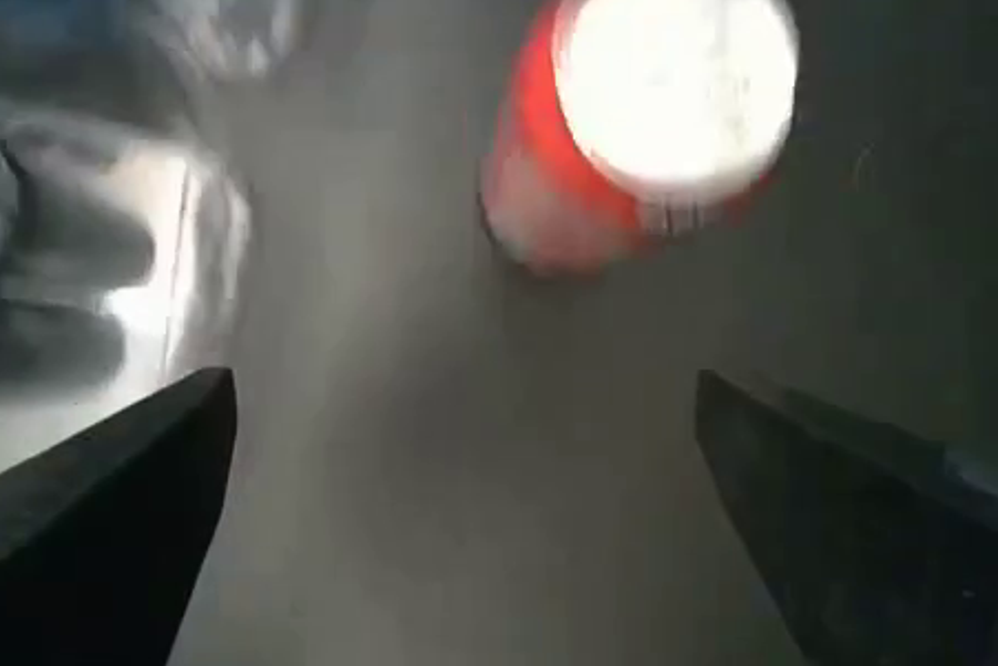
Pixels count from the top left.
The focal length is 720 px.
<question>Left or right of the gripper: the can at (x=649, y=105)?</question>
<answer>Right, no doubt.</answer>
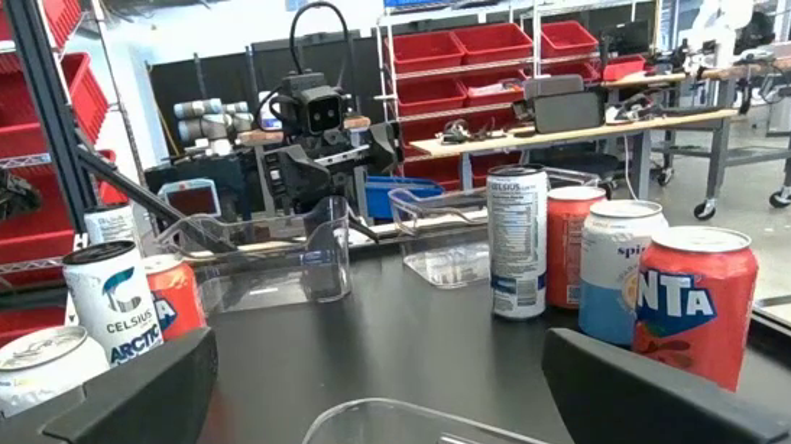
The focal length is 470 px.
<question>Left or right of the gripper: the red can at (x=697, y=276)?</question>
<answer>Right, no doubt.</answer>
